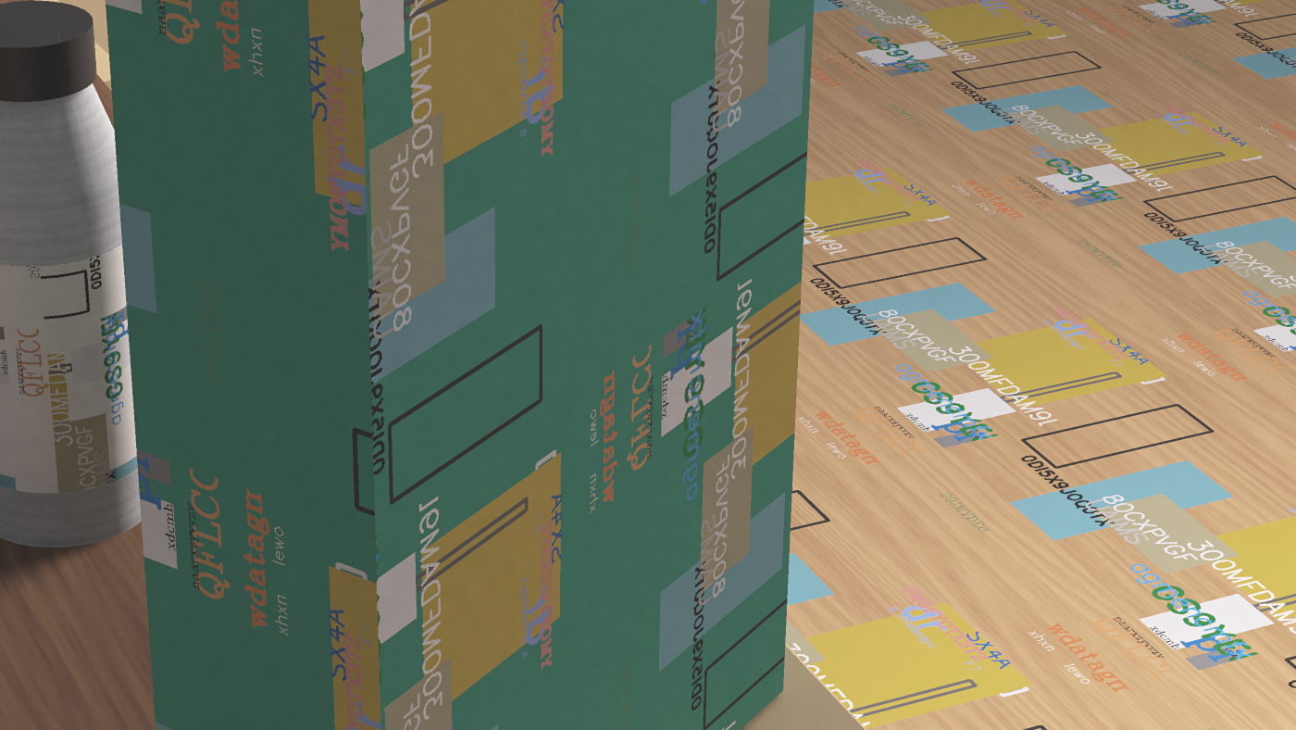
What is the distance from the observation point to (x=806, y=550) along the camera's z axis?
231.6cm

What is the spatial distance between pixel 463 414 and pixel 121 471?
219 mm

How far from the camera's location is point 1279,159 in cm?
300.3

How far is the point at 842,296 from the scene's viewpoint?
8.892 feet

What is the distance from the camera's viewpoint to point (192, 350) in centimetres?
52.3

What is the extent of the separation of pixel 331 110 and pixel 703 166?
0.114 m

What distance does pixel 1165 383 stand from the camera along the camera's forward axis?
257.3 centimetres

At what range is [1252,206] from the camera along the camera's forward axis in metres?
2.902

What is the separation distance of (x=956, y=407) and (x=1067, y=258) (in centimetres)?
32.1

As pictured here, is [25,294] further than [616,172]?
Yes

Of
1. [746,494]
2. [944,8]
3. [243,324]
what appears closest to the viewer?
[243,324]

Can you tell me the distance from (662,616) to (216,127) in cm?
16.5

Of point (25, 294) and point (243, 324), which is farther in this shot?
point (25, 294)

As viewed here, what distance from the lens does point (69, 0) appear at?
1056 millimetres

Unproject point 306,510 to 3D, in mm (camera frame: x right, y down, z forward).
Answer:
(-59, 25, 523)

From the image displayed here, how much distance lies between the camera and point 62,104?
68.6 cm

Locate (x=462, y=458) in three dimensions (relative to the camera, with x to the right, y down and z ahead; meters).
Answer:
(-0.033, 0.016, 0.533)

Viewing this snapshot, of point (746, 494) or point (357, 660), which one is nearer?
point (357, 660)

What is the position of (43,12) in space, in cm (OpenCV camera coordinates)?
(-13.9, -8.1, 69.5)

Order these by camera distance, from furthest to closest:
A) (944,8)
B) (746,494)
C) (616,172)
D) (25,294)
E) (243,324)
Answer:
1. (944,8)
2. (25,294)
3. (746,494)
4. (616,172)
5. (243,324)

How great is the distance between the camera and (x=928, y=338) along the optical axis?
264.0 cm

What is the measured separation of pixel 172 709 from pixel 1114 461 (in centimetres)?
194.2

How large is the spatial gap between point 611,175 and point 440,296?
0.053m
